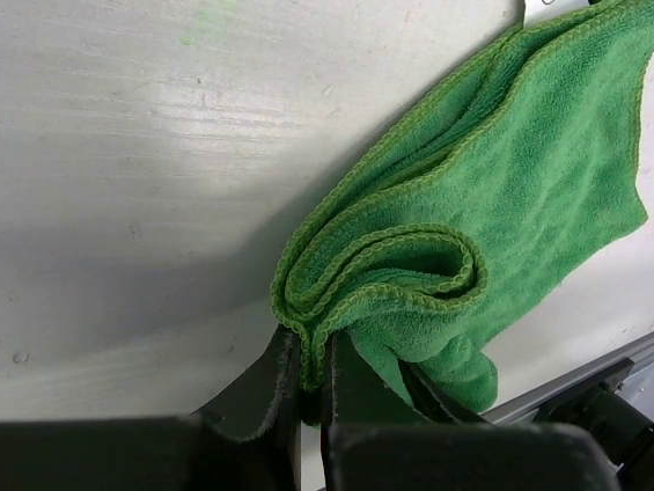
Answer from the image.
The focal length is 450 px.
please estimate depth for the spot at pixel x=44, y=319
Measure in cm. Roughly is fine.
12 cm
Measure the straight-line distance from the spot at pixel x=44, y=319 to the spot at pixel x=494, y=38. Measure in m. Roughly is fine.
0.17 m
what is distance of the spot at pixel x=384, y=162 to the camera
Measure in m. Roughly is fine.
0.15 m
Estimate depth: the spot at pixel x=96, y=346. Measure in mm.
137 mm
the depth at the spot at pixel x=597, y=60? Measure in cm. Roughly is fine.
16 cm
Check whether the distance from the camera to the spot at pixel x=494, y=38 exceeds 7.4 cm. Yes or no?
yes
